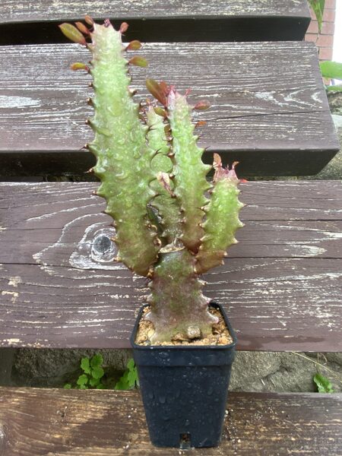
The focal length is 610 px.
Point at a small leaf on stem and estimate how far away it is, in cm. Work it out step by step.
Location: (156, 90)
Opposite edges: (147, 79), (166, 105)
Apparent size = sqrt((166 - 147)**2 + (105 - 79)**2) = 32 px
Real size ~ 1.9 cm
Depth = focal length * real size / apparent size = 610 * 1.9 / 32 = 36.2 cm
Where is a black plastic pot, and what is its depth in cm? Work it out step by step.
Location: (184, 391)
Opposite edges: (184, 448), (213, 302)
Apparent size = sqrt((213 - 184)**2 + (448 - 302)**2) = 149 px
Real size ~ 8.9 cm
Depth = focal length * real size / apparent size = 610 * 8.9 / 149 = 36.4 cm
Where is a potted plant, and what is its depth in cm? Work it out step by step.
Location: (163, 238)
Opposite edges: (124, 25), (206, 444)
Apparent size = sqrt((206 - 124)**2 + (444 - 25)**2) = 427 px
Real size ~ 25.5 cm
Depth = focal length * real size / apparent size = 610 * 25.5 / 427 = 36.4 cm
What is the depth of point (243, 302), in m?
0.453
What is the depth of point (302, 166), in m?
0.506
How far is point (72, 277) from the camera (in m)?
0.467
